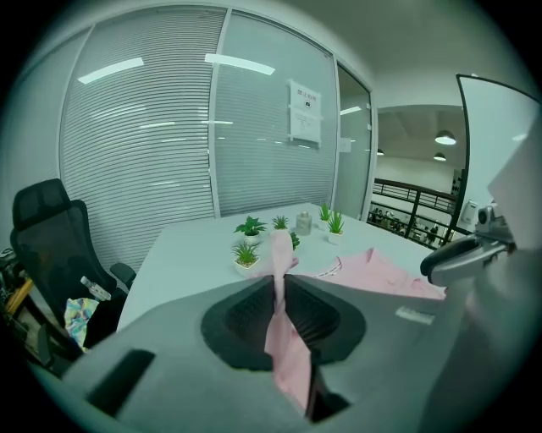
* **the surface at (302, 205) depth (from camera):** 0.955 meters
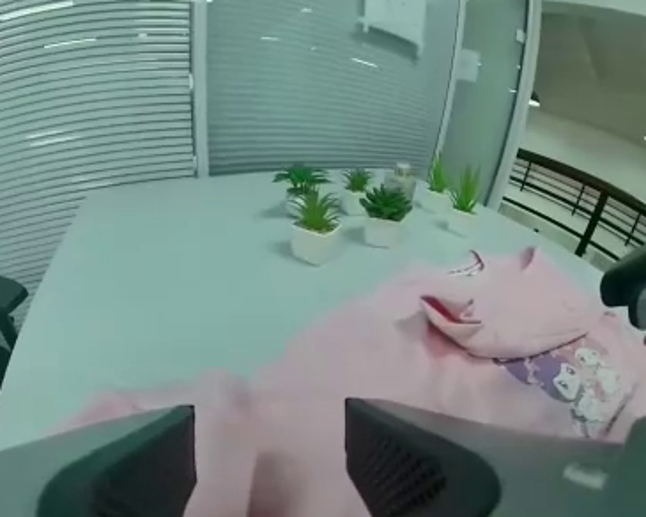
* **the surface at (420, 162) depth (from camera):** 1.261 meters
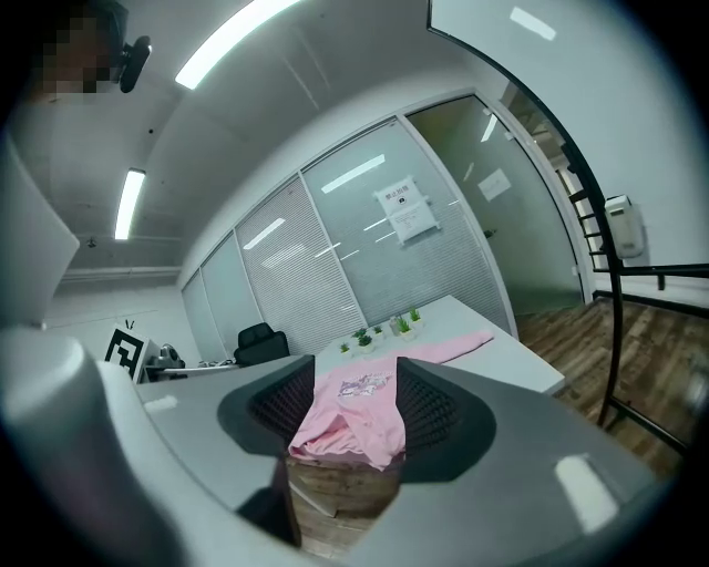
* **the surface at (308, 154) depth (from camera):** 1.482 meters
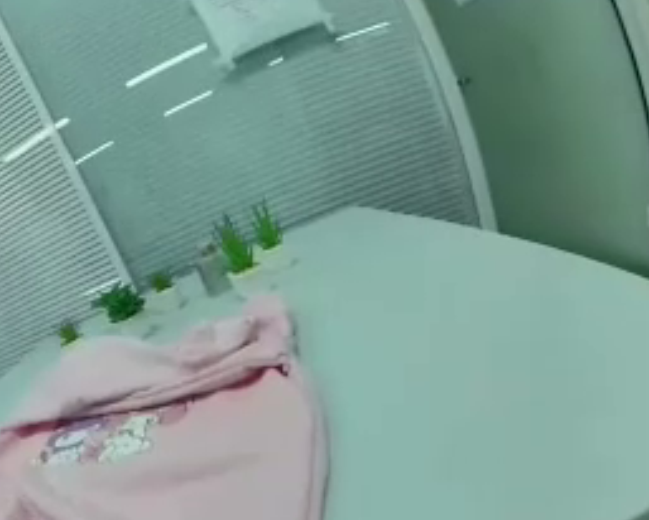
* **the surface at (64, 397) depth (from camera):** 0.333 meters
